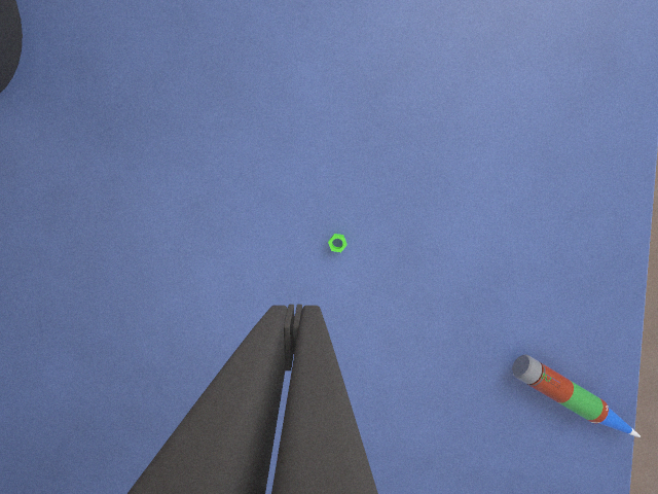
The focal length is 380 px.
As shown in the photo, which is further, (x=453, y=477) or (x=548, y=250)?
(x=453, y=477)

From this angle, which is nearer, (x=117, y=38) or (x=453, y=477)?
(x=117, y=38)

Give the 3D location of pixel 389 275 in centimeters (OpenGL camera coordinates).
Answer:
(3.6, -1.7, -23.0)

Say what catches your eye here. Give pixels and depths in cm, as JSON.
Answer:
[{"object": "nut", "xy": [337, 248], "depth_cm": 22.4}, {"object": "marker", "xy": [568, 393], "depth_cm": 22.7}]

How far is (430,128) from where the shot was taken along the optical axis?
208mm

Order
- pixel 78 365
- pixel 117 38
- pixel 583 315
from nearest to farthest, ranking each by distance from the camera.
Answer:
pixel 117 38, pixel 583 315, pixel 78 365

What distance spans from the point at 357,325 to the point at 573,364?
137mm

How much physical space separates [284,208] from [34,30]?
0.535 feet

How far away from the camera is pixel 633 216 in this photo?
21.5 centimetres

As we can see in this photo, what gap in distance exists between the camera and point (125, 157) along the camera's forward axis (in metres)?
0.22

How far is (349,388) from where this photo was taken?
0.821ft

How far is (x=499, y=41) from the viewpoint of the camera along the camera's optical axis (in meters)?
0.20

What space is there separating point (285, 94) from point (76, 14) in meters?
0.12

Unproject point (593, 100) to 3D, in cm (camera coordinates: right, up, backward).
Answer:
(14.0, 7.7, -20.1)

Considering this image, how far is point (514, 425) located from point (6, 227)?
0.34 m

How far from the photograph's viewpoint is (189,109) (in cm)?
21.2

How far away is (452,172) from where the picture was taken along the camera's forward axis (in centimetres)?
21.3

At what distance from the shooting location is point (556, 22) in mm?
193
